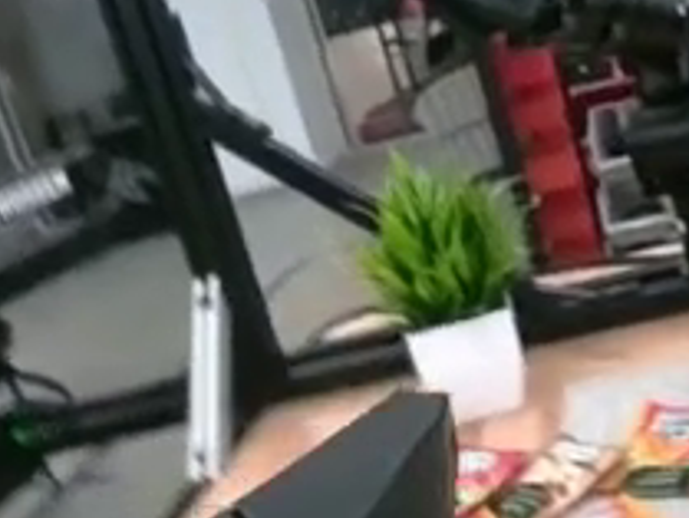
**How much distance separates the camera from the spot at pixel 328,94? Tell me briefly.**
475.2cm, roughly.

**Find out if the spot at pixel 163,417 is farther than 43cm from the camera
Answer yes or no.**
Yes.

**what is distance between the spot at pixel 426,357 and the spot at pixel 80,423
Tell me briefly.**
Approximately 31.2cm.

